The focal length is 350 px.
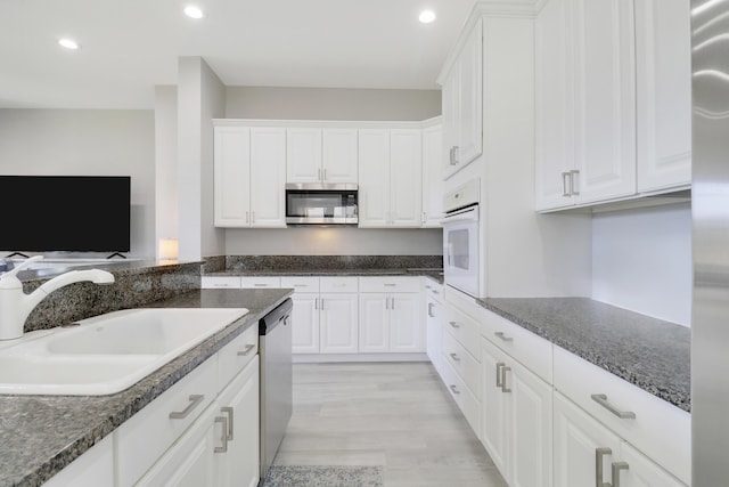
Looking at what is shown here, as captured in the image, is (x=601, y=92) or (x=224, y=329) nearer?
(x=224, y=329)

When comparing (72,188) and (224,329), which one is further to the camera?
(72,188)

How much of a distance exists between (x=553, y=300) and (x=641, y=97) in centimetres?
105

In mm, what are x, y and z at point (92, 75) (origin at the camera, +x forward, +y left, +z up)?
(3848, 2955, 1821)

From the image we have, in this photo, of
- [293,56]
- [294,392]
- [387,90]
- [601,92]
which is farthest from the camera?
[387,90]

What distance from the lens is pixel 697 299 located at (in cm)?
52

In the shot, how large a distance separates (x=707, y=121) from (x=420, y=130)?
11.5ft

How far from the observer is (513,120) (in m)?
1.98

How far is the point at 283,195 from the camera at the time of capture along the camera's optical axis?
380 cm

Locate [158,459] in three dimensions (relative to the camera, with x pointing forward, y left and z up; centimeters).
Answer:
(79, 46, -48)

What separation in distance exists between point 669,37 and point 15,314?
2105mm

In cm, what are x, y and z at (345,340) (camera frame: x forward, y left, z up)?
(351, 19, -96)

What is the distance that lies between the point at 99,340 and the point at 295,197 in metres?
2.70

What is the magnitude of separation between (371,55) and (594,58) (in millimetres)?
2403

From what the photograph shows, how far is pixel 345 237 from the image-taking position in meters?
4.18

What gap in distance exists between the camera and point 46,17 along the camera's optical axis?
2.89 m

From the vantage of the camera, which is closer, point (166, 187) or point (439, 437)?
point (439, 437)

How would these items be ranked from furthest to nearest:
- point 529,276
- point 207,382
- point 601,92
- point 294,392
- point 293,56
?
point 293,56 → point 294,392 → point 529,276 → point 601,92 → point 207,382

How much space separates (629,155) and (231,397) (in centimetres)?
167

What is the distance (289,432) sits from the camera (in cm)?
224

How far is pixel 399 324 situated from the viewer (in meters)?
3.54

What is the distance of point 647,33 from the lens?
119cm

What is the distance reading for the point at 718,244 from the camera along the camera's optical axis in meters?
0.49
